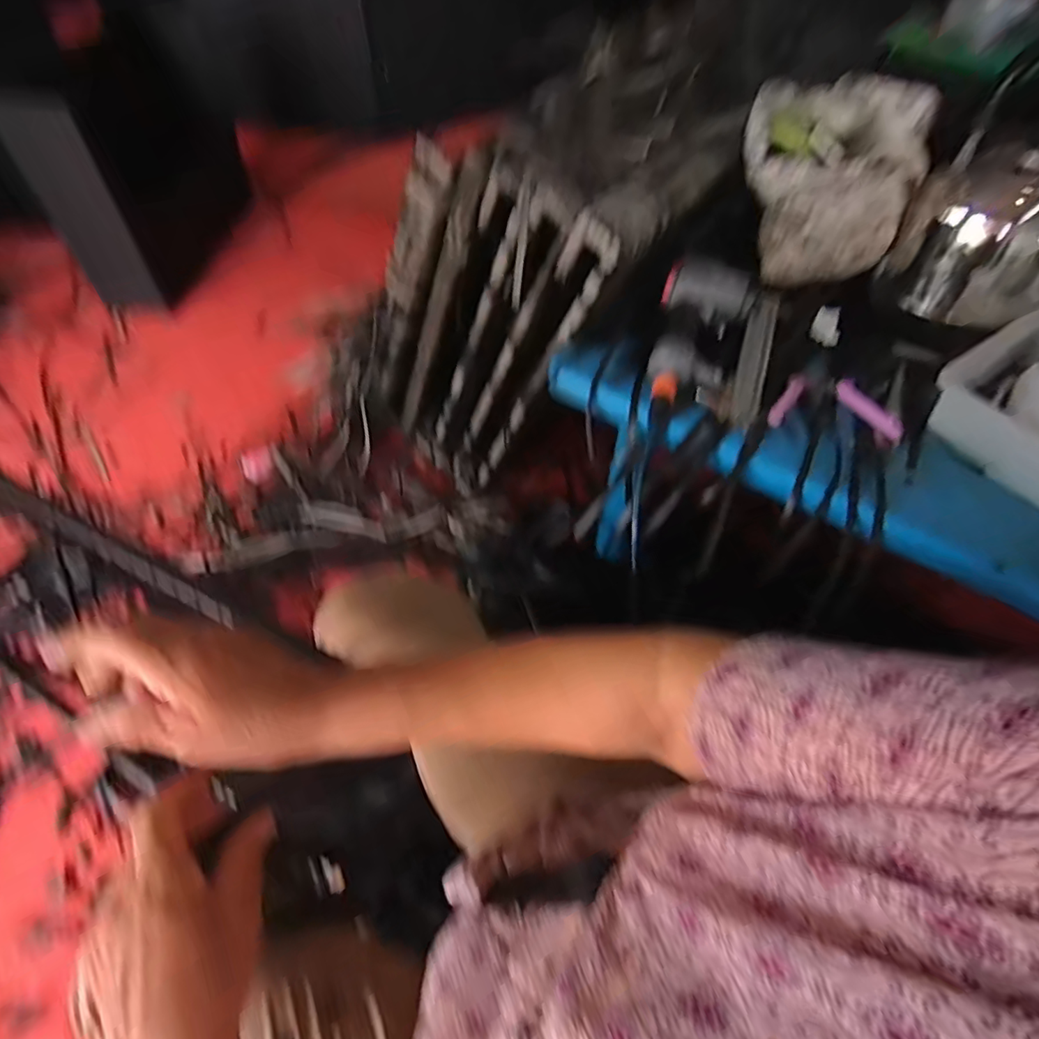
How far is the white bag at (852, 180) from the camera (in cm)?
76.6
